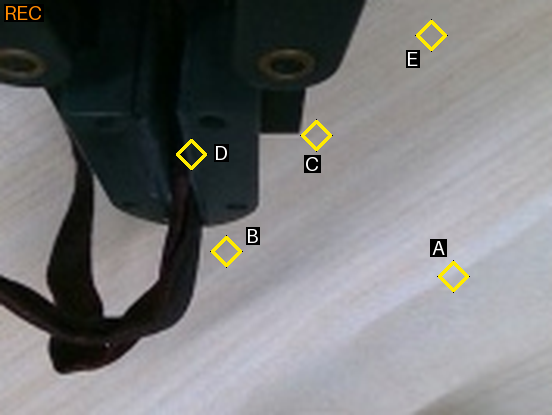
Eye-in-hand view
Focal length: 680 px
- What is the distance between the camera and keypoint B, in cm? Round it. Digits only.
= 16
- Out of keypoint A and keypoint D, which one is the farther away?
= keypoint A
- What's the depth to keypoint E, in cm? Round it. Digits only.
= 16
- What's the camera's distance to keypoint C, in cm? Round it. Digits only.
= 16
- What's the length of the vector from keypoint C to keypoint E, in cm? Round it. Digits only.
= 3
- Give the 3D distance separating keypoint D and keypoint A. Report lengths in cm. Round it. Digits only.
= 9
